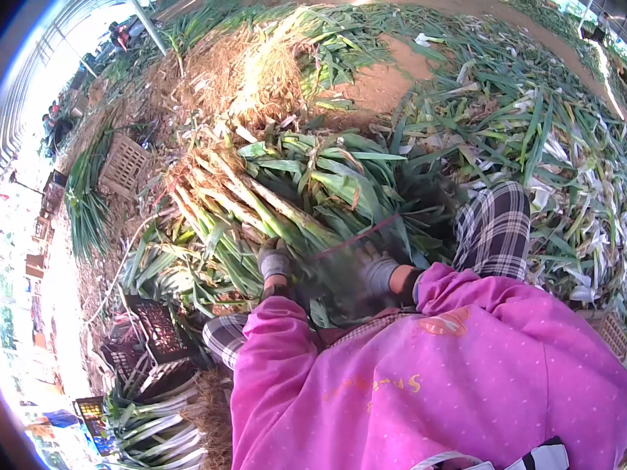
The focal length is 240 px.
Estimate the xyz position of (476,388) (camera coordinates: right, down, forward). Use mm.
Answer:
(137, 134, 142)

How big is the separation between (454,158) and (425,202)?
31.6cm

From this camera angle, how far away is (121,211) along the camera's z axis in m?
1.294

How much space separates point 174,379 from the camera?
0.867m

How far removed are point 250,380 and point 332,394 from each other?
0.459ft

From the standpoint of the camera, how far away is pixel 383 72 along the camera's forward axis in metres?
1.120

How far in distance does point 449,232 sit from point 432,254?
0.161 m

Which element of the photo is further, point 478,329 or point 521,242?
point 521,242

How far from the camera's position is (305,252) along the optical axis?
67.0 cm

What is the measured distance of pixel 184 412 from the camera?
23.95 inches

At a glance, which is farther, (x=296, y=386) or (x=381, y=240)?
(x=381, y=240)

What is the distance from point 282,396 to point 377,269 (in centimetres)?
33.1

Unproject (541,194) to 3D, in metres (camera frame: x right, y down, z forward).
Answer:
(0.877, -0.172, 0.615)

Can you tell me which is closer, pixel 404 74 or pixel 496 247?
pixel 496 247

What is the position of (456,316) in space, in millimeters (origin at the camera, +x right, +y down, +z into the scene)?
(181, 105, 256)

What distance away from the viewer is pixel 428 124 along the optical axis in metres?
0.899

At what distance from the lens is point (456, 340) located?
8.53 inches

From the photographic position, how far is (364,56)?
44.60 inches

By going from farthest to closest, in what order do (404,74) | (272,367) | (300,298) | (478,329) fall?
1. (404,74)
2. (300,298)
3. (272,367)
4. (478,329)

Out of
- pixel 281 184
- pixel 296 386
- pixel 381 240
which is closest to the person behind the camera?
pixel 296 386

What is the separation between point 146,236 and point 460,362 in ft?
3.786

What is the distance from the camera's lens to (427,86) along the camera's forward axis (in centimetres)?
99.6

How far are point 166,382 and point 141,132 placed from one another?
5.626 ft
